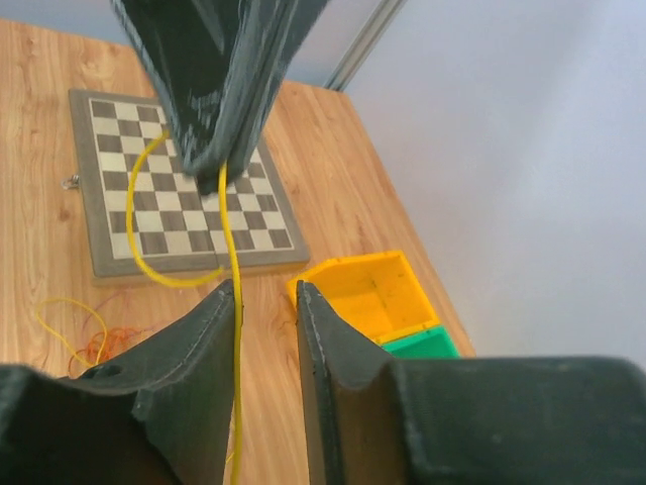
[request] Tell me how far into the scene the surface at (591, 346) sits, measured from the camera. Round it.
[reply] Depth: 60cm.
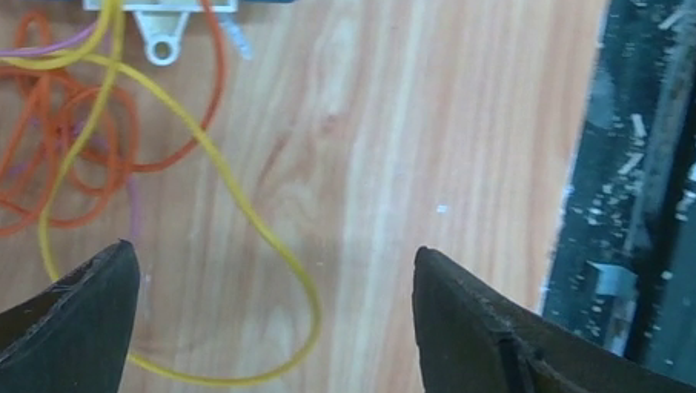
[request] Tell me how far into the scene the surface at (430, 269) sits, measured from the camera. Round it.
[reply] Depth: 13cm.
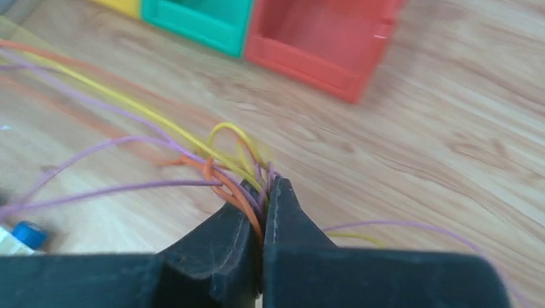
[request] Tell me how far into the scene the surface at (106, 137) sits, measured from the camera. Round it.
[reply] Depth: 38cm.
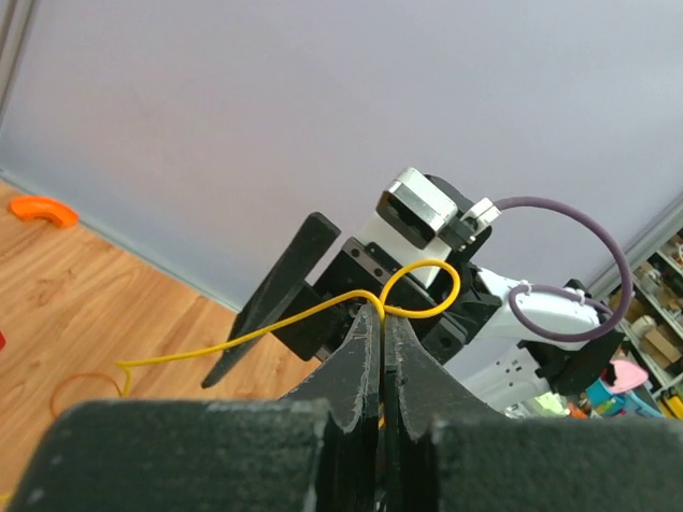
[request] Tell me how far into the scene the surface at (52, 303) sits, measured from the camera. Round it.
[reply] Depth: 66cm.
